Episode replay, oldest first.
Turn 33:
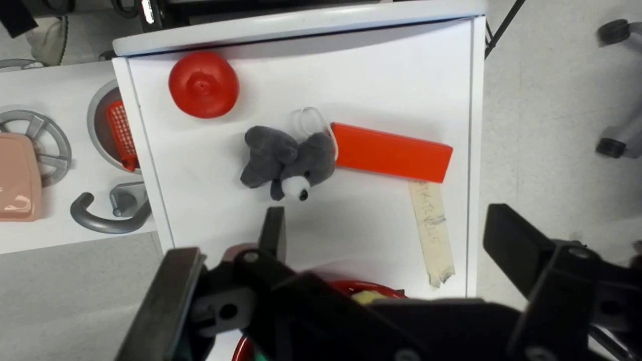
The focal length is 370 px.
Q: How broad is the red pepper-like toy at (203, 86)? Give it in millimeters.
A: 39 mm
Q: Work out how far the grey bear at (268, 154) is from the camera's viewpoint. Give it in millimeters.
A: 240 mm
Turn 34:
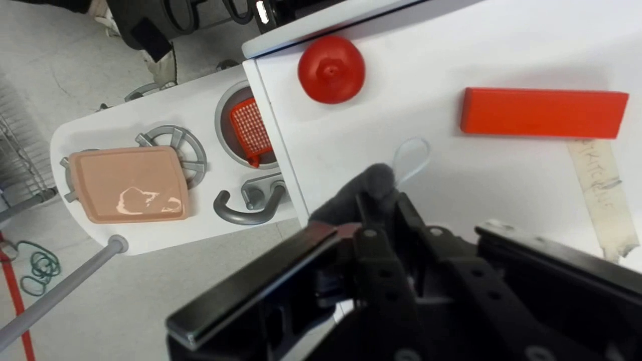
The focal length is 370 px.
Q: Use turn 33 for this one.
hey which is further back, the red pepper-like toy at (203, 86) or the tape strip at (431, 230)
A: The tape strip
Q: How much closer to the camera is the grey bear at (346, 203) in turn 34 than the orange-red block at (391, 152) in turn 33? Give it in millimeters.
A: 98 mm
